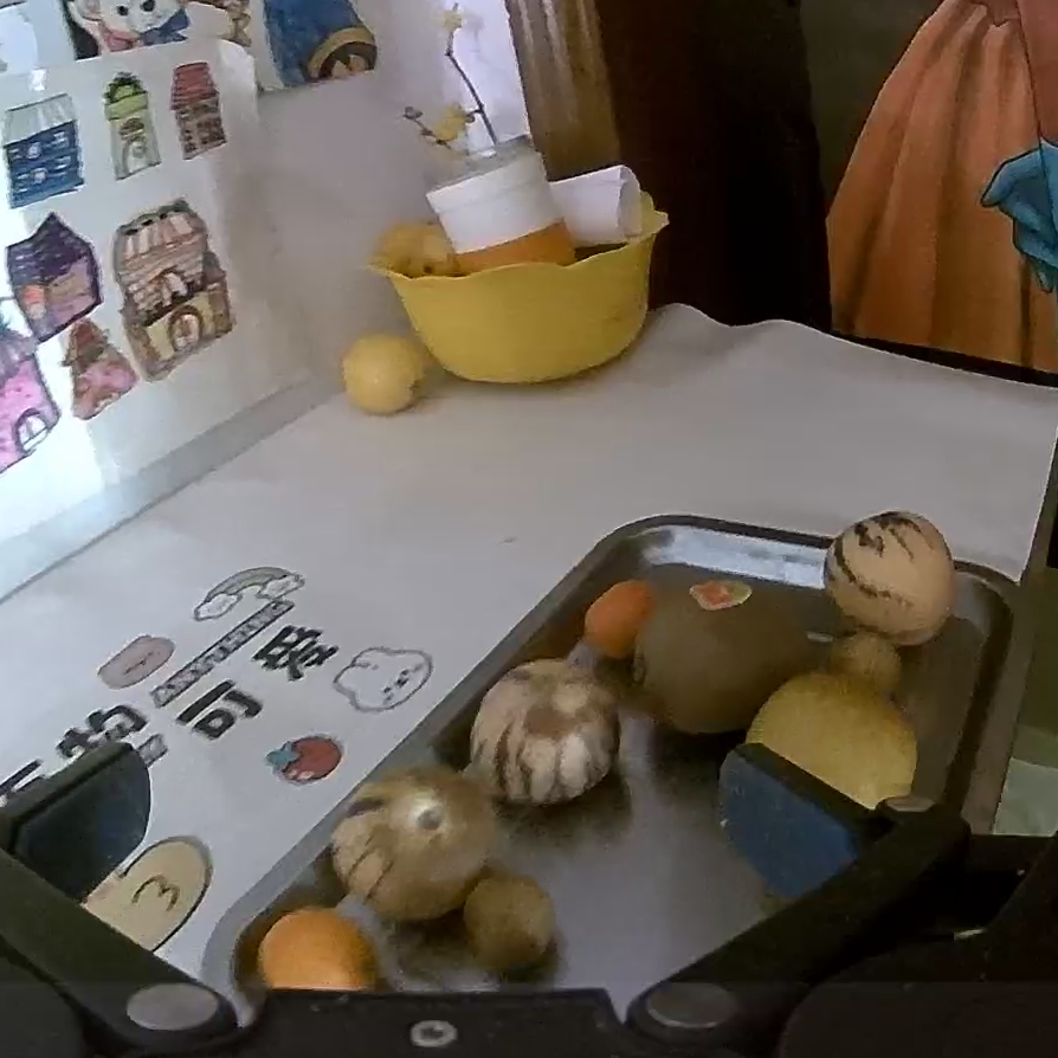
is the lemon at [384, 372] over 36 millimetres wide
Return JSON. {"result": true}
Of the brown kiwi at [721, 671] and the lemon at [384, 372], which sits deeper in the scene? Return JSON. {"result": "lemon"}
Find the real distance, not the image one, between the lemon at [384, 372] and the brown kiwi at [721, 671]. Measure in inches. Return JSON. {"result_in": 14.5}
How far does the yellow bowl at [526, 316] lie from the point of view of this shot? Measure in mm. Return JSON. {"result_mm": 550}
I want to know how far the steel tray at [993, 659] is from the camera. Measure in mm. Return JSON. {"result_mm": 288}
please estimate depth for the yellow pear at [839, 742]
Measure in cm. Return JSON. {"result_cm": 23.1}
